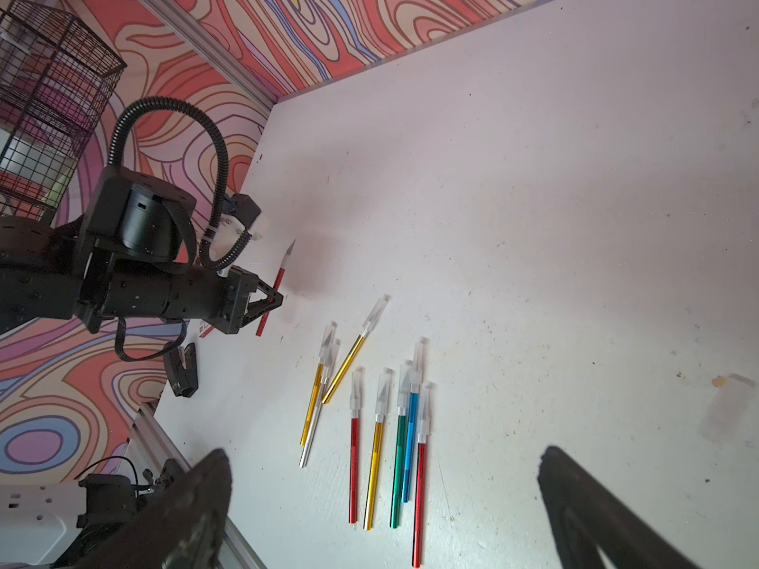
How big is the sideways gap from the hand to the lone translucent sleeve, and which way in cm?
Right 22 centimeters.

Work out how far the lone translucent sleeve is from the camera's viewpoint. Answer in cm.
21 centimeters.

